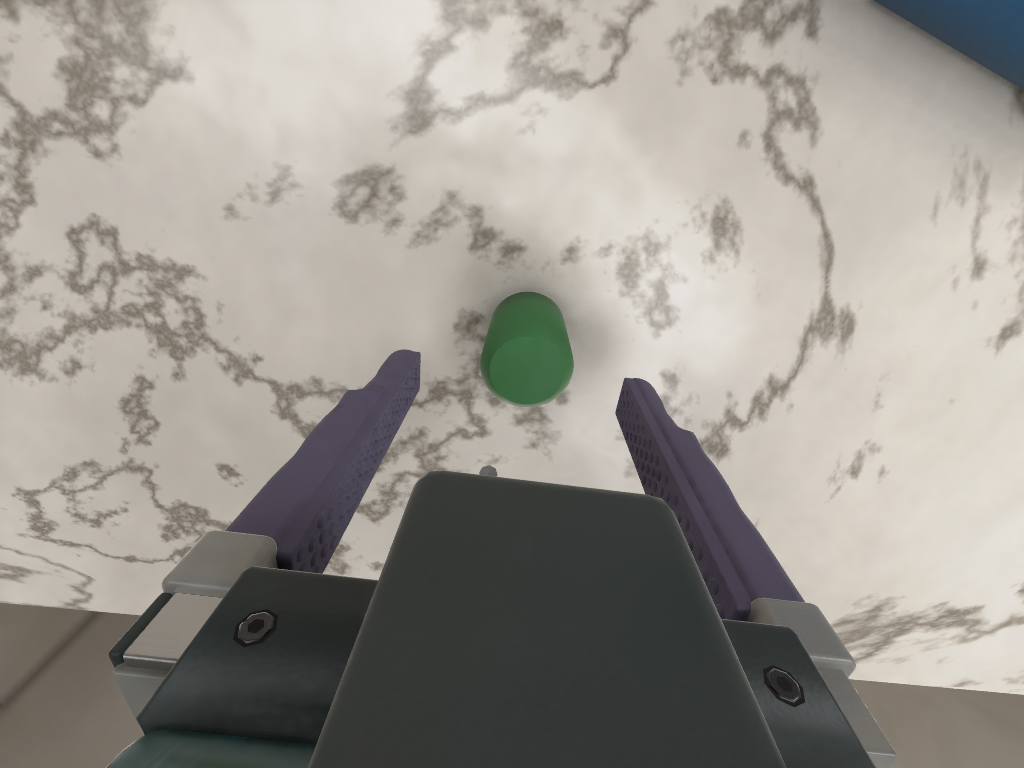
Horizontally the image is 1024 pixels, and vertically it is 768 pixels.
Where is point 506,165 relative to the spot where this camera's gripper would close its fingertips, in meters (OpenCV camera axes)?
(-0.006, -0.108, 0.038)

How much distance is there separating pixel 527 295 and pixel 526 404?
0.06 m

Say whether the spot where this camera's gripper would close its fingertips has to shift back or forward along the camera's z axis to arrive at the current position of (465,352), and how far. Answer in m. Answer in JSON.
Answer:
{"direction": "forward", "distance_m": 0.084}

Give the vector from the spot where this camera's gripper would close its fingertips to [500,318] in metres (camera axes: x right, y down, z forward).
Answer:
(-0.009, -0.032, 0.036)

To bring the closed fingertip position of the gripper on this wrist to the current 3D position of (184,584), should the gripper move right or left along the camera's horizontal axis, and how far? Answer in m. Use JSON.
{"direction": "left", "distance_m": 0.054}

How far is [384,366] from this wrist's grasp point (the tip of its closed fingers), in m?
0.05

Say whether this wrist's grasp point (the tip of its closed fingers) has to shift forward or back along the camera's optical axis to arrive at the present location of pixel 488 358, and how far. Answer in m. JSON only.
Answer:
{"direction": "forward", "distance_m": 0.022}

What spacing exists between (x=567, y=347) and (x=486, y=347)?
37 mm

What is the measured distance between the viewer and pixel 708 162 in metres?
0.20

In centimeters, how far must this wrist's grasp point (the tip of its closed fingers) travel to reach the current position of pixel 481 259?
9.2

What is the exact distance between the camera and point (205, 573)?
0.07 metres

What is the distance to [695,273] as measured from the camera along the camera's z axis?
0.23m

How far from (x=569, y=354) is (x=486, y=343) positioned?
0.126ft

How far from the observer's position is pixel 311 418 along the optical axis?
0.28m

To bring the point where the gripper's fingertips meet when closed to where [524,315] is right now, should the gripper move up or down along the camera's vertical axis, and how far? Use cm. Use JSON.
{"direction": "up", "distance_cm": 3.2}

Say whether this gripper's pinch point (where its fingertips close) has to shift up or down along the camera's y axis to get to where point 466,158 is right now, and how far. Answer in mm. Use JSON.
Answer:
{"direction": "up", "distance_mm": 111}

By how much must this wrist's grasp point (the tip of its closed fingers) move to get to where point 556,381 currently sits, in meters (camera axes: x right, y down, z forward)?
(0.017, -0.001, 0.024)

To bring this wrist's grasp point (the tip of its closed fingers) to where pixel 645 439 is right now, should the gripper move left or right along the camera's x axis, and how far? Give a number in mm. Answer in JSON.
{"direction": "right", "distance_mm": 39}

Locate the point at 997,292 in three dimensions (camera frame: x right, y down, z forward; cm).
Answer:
(26.2, -4.9, 22.5)

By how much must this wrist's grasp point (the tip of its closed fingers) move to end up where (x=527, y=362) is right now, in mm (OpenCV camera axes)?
(4, -9, 20)
